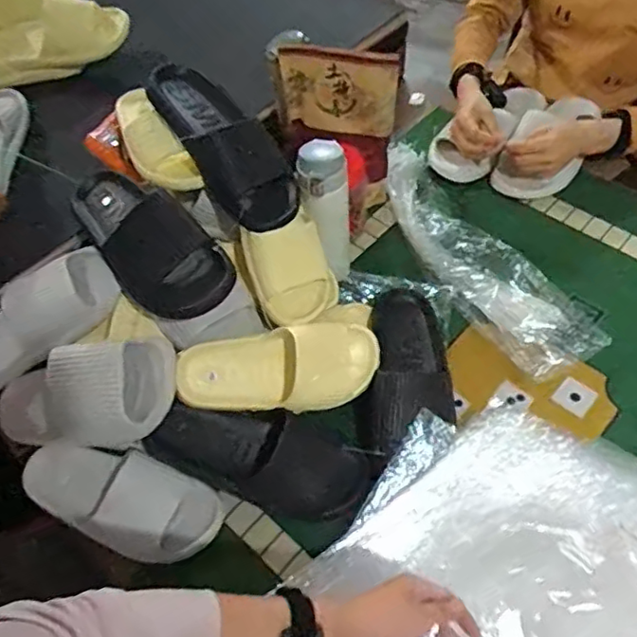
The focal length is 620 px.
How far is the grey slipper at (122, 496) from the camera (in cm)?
73.2
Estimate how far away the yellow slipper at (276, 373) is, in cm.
74.7
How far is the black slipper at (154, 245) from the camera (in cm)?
74.3
